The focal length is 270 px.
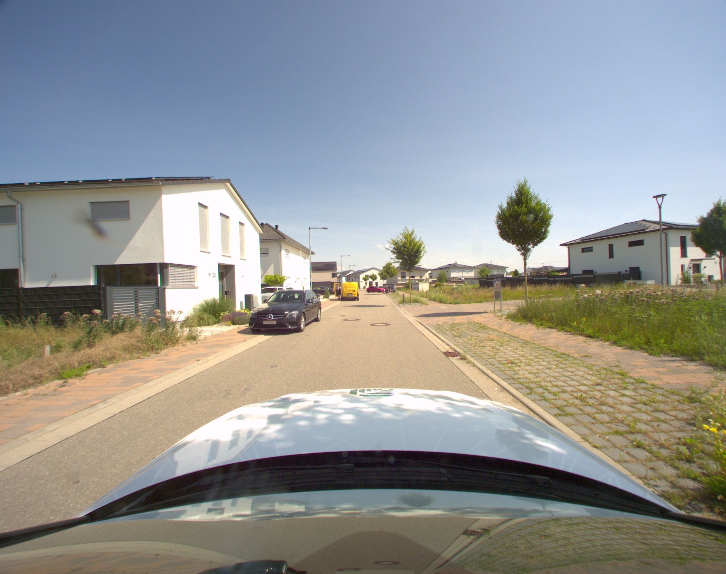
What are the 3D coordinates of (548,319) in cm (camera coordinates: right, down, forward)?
(576, 106, 866)

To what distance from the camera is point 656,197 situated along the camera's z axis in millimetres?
13932

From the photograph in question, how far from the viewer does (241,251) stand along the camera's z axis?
55.8 feet

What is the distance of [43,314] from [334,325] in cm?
800

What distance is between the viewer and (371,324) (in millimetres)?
10854

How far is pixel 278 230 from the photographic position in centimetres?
3172

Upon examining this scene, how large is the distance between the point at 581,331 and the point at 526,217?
6.85 metres

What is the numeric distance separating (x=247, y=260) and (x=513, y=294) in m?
19.3

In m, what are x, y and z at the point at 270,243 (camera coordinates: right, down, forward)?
(-9.02, -3.87, 25.20)

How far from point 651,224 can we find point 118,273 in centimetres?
4735

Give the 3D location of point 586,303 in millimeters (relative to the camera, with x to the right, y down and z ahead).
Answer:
(6577, 555, 8197)

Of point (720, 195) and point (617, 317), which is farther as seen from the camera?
point (720, 195)

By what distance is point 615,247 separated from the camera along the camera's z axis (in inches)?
1298

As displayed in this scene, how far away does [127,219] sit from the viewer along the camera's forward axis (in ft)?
34.8

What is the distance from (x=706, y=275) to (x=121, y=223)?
50.4m

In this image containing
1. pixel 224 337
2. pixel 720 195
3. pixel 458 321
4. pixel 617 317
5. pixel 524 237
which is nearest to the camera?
pixel 617 317

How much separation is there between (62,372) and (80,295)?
5.06m

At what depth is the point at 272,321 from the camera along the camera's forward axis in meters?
8.79

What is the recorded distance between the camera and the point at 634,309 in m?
6.89

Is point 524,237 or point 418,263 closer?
point 524,237

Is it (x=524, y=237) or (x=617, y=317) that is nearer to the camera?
(x=617, y=317)

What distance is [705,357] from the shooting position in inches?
173

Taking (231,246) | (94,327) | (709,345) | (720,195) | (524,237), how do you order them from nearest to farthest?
(709,345)
(94,327)
(524,237)
(231,246)
(720,195)
